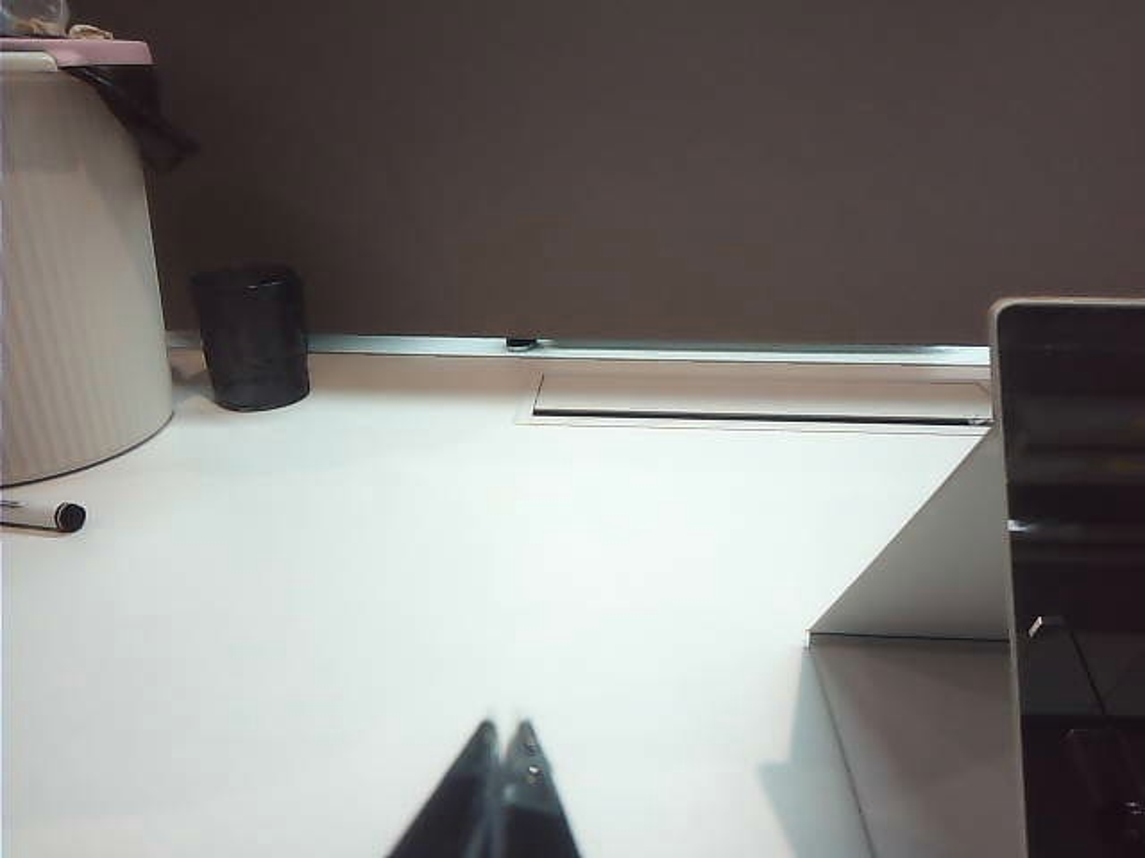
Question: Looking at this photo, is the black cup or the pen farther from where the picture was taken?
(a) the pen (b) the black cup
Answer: b

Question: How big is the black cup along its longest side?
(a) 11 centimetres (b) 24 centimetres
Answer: a

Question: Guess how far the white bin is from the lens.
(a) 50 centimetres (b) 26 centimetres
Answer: a

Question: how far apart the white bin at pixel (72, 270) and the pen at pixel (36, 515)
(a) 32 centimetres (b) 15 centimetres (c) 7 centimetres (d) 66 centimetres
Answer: b

